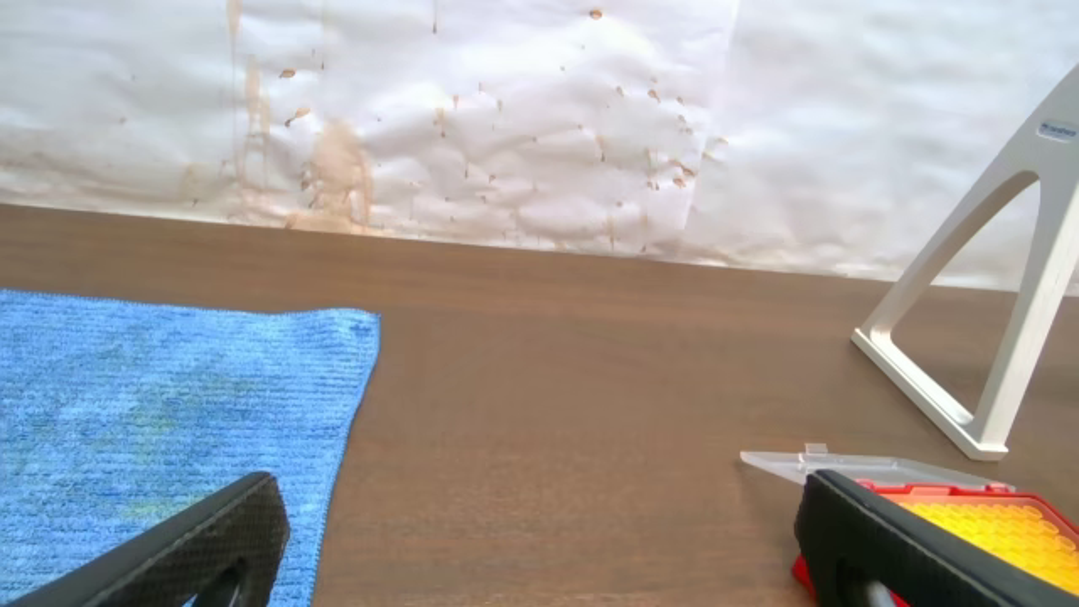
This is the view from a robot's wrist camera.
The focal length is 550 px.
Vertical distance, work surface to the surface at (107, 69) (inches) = 5.5
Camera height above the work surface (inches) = 9.9
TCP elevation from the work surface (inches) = 6.8
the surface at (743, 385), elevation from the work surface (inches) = 0.0
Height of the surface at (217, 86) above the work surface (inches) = 5.4
